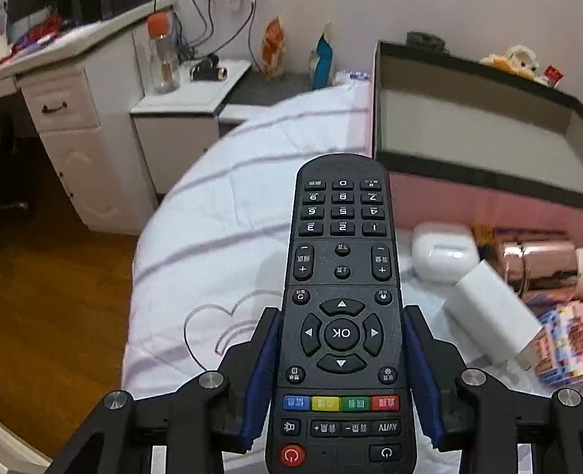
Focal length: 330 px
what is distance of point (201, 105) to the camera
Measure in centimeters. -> 88.4 centimeters.
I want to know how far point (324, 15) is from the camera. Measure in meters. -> 0.939 meters.
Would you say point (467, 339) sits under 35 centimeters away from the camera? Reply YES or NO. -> YES.
